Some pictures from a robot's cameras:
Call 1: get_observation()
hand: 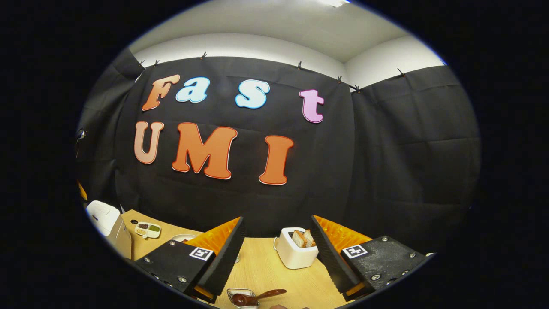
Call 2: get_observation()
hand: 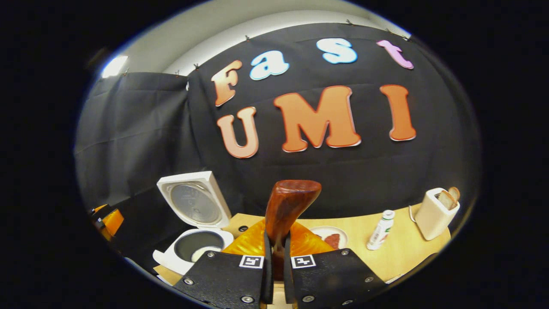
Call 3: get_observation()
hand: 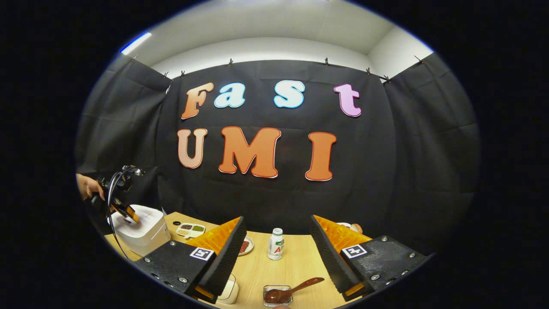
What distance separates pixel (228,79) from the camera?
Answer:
Estimated at 82.3 centimeters.
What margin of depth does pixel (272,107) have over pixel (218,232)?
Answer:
Around 68.0 centimeters deeper.
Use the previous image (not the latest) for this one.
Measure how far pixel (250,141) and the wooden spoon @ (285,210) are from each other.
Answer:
Roughly 69.3 centimeters.
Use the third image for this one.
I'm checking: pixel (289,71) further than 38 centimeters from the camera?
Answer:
yes
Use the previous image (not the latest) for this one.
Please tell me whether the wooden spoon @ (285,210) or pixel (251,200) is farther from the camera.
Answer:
Pixel (251,200) is the farther one.
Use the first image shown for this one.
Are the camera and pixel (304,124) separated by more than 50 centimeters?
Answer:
yes
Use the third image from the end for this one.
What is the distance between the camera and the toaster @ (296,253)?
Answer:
Around 36.3 centimeters.
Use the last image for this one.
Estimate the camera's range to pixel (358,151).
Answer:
That's 73.2 centimeters.
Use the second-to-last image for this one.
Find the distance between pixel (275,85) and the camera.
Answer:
About 61.2 centimeters from the camera.
